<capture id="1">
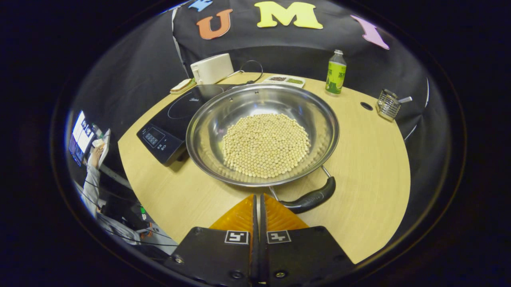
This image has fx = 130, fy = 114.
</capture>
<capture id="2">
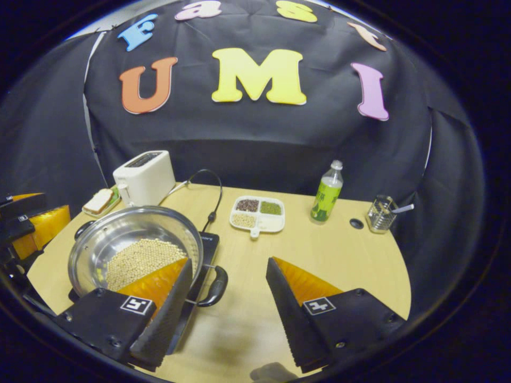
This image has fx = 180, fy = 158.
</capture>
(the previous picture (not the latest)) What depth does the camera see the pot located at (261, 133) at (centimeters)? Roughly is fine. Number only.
27
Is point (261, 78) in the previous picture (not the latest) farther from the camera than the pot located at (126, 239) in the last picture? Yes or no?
yes
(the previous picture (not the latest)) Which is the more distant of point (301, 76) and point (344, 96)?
point (301, 76)
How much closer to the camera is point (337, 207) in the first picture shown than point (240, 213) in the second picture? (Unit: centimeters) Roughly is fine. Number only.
33
